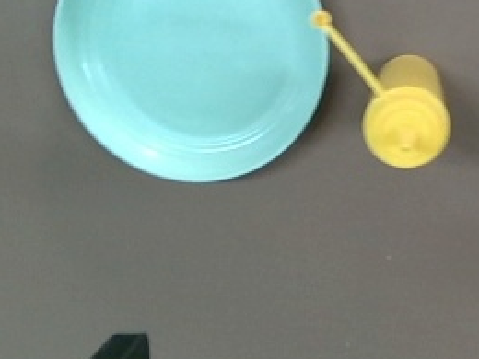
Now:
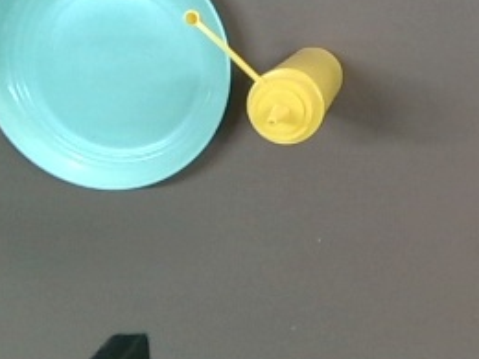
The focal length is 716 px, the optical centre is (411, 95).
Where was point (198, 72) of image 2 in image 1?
[286, 66]
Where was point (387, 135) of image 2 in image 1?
[478, 156]
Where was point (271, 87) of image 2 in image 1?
[399, 107]
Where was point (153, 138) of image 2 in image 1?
[230, 131]
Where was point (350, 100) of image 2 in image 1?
hidden
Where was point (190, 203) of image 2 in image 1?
[258, 202]
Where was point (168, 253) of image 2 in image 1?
[227, 251]
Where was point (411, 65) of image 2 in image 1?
out of view
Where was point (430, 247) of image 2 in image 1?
out of view
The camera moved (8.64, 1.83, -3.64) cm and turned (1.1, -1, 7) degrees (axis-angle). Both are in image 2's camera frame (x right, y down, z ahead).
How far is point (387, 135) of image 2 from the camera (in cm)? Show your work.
In image 1: (478, 156)
Lens distortion: small
With the camera's turn undone = (478, 156) rotated by (-1.1, 1, -7) degrees = (499, 161)
Shift in x = 499 - 387 = 112 px
Pixels from centre = 499 - 411 = 88 px
Depth = (focal length * move right - pixels from centre * move ahead) / shift = (716 * 8.64 - 88 * (-3.64)) / 112 = (6186.24 - (-320.32)) / 112 = 6506.56 / 112 = 58.1 cm
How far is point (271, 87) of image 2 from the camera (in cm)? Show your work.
In image 1: (399, 107)
Lens distortion: small
With the camera's turn undone = (399, 107) rotated by (-1.1, 1, -7) degrees = (414, 121)
Shift in x = 414 - 271 = 143 px
Pixels from centre = 414 - 411 = 3 px
Depth = (focal length * move right - pixels from centre * move ahead) / shift = (716 * 8.64 - 3 * (-3.64)) / 143 = (6186.24 - (-10.92)) / 143 = 6197.16 / 143 = 43.3 cm
